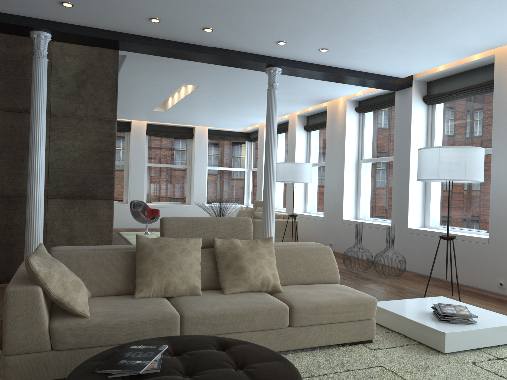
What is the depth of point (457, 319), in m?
3.600
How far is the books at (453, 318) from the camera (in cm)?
361.0
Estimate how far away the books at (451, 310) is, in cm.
361.0
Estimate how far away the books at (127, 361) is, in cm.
205.6
